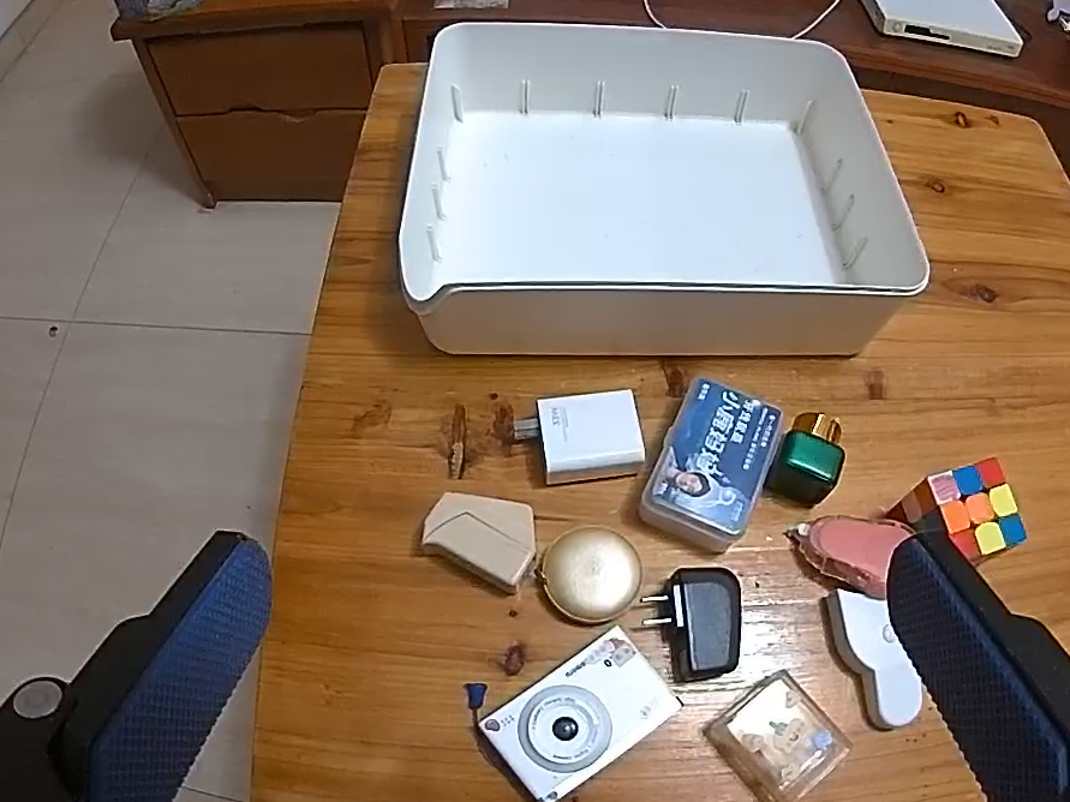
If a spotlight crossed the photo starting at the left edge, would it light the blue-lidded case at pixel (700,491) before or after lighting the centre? After.
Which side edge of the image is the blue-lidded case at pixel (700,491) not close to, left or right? Left.
